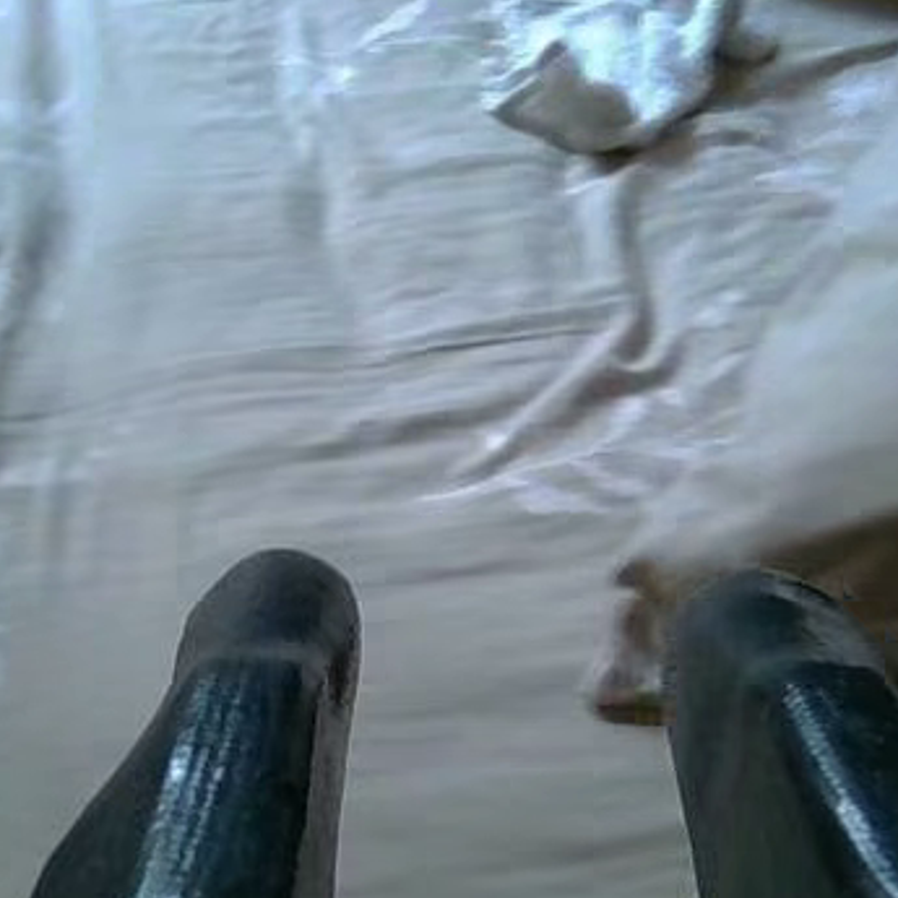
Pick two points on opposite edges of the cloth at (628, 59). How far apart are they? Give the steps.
Actual size ≈ 18.2 cm
Edges: (485, 99), (748, 26)
Size in pixels = √((748 − 485)² + (99 − 26)²) = 273 px
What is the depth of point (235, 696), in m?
0.07
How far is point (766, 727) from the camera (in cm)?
7.3
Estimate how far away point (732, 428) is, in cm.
49.0
